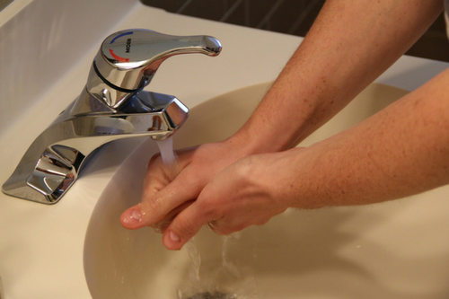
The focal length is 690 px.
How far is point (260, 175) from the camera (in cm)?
70.1
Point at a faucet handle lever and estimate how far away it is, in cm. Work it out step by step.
Location: (144, 56)
Edges: (94, 67), (217, 39)
Span in pixels = sqrt((217 - 94)**2 + (67 - 39)**2) = 126 px
Physical span ~ 11.5 cm
Depth = focal length * physical span / span in pixels = 690 * 11.5 / 126 = 63.0 cm
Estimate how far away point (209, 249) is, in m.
0.866
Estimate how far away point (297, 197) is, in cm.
66.1
